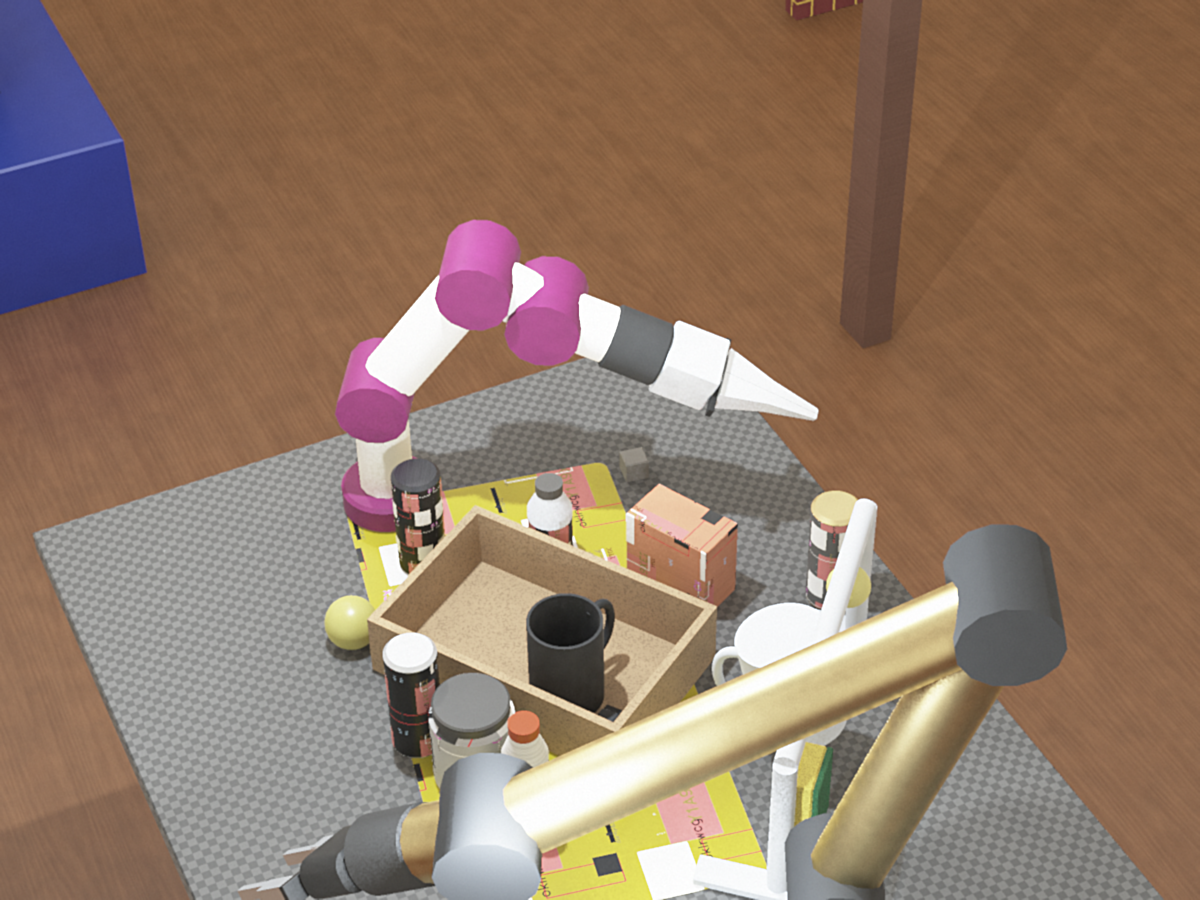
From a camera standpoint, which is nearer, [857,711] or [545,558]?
[857,711]

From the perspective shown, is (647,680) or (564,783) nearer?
(564,783)

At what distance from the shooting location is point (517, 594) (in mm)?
2498

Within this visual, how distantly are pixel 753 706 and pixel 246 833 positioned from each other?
701mm

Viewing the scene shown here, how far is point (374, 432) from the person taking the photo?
2.486 m

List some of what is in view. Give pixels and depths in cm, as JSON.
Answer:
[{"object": "jar", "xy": [467, 719], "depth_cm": 222.3}, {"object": "mug", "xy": [569, 648], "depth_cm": 228.7}]

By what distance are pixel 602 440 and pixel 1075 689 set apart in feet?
3.169

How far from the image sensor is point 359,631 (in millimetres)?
2409

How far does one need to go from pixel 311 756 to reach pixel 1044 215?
2232 mm

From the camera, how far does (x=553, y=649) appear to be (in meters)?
2.289

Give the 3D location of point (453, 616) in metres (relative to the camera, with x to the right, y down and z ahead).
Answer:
(-0.157, 0.178, 2.474)

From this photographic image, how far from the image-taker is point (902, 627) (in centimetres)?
175.4

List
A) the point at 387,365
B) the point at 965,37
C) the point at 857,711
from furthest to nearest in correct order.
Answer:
the point at 965,37 → the point at 387,365 → the point at 857,711

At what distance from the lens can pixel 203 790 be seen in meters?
2.303

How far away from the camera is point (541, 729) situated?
2.319 metres

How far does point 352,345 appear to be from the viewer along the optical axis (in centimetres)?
388.6

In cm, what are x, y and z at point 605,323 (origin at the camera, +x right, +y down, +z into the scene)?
(0.6, -13.1, 239.7)

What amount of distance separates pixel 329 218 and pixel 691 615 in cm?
194.8
